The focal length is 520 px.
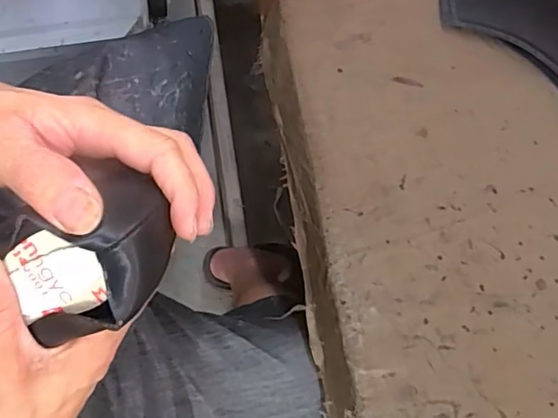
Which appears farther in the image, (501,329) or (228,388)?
(228,388)

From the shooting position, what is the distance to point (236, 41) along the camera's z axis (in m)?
1.16

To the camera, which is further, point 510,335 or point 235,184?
point 235,184

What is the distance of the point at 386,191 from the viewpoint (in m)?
0.42

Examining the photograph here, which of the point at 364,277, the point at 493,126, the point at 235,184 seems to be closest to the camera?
the point at 364,277

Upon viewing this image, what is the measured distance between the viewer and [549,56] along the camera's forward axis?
46.1cm

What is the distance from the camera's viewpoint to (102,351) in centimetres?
26.3

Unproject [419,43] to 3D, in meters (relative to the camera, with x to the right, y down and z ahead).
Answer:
(0.115, -0.140, 0.448)

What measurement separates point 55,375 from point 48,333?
21 millimetres

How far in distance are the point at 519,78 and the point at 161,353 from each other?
38.7 centimetres

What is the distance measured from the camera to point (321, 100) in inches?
16.82

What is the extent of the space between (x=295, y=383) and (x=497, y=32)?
34.2 centimetres

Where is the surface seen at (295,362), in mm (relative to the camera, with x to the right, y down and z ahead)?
(11, 133, 481)

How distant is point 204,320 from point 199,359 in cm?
3.7

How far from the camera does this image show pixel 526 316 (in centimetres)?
42.9

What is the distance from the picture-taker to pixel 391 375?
401mm

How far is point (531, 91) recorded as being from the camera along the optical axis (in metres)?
0.46

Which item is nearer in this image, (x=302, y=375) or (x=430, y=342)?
(x=430, y=342)

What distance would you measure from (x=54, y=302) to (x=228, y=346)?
0.28 meters

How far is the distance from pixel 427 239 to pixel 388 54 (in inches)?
6.08

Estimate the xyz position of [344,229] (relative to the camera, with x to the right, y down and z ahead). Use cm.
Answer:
(4.7, 1.4, 41.3)

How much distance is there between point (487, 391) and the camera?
0.41m

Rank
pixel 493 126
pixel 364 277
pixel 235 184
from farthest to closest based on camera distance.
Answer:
pixel 235 184, pixel 493 126, pixel 364 277
